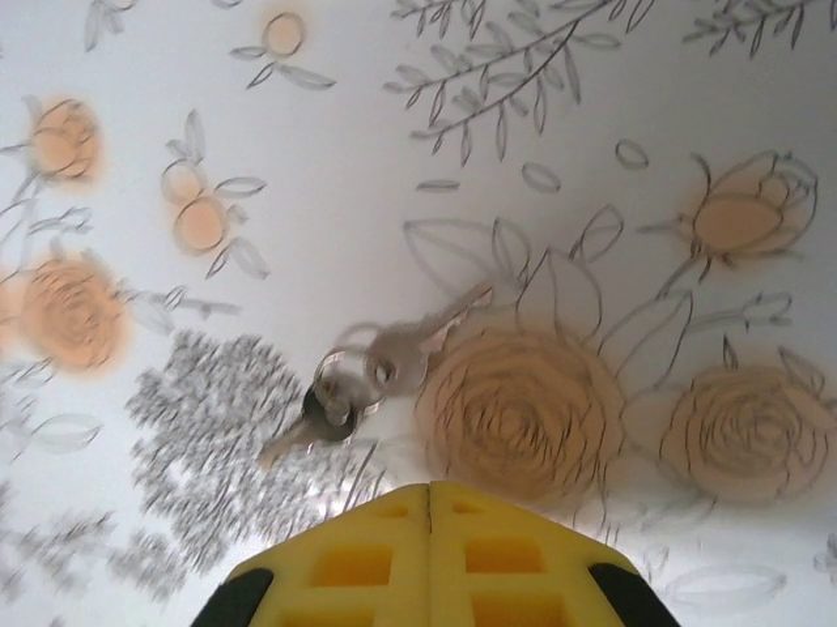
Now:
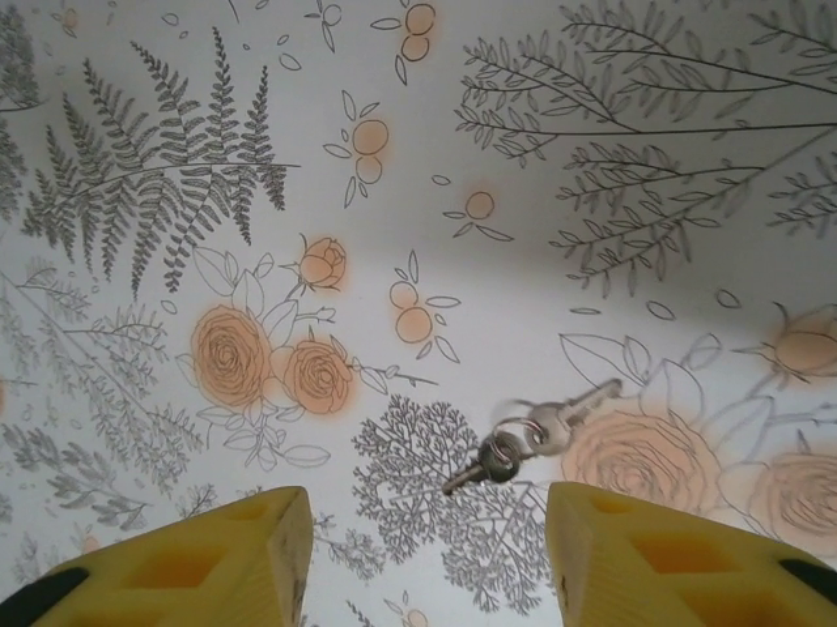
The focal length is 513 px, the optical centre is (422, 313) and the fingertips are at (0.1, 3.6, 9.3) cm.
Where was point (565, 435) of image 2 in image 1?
[419, 369]
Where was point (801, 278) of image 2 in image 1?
[727, 118]
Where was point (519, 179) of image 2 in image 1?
out of view
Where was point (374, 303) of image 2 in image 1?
[143, 197]
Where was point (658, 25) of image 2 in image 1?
out of view
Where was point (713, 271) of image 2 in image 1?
[611, 113]
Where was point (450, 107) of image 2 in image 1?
out of view
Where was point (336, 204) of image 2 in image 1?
[75, 45]
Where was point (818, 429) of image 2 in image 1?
[748, 332]
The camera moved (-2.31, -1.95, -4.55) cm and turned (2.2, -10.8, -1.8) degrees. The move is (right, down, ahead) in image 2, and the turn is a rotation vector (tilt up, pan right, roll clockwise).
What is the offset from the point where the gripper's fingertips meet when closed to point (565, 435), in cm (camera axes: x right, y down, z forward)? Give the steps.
In image 1: (419, 369)
Lens distortion: small
With the camera's turn undone = (419, 369) rotated by (-2.2, 10.8, 1.8) degrees = (515, 392)
Disparity in x = 515 − 565 = -50 px
Pixels from centre = 515 − 422 = 93 px
Depth = (focal length × move right − pixels from centre × move ahead) ÷ disparity = (513 × (-2.31) − 93 × (-4.55)) ÷ (-50) = (-1185.03 − (-423.15)) ÷ (-50) = -761.88 ÷ (-50) = 15.2 cm
Right of the camera = (x − centre x) × depth ÷ focal length = (565 − 422) × 15.2 ÷ 513 = 4.2 cm
Down from the camera = (y − centre y) × depth ÷ focal length = (435 − 313) × 15.2 ÷ 513 = 3.6 cm
From the fingertips = (right, down, depth) − fingertips = (4.2, 3.6, 15.2) − (0.1, 3.6, 9.3) = (4.1, 0.0, 5.9) cm
Between the fingers? no
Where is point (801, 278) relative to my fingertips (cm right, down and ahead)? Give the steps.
In image 1: (727, 118)
Lens distortion: small
With the camera's turn undone = (727, 118) rotated by (-2.2, 10.8, 1.8) degrees = (877, 126)
Disparity in y = 126 − 278 = -152 px
Pixels from centre = 126 − 313 = -187 px
Depth = (focal length × move down − pixels from centre × move ahead) ÷ disparity = (513 × (-1.95) − (-187) × (-4.55)) ÷ (-152) = (-1000.35 − 850.85) ÷ (-152) = -1851.2 ÷ (-152) = 12.2 cm
Right of the camera ≈ 9.2 cm
Down from the camera ≈ -0.8 cm
From the fingertips = (right, down, depth) − fingertips = (9.2, -0.8, 12.2) − (0.1, 3.6, 9.3) = (9.1, -4.4, 2.9) cm
Between the fingers? no
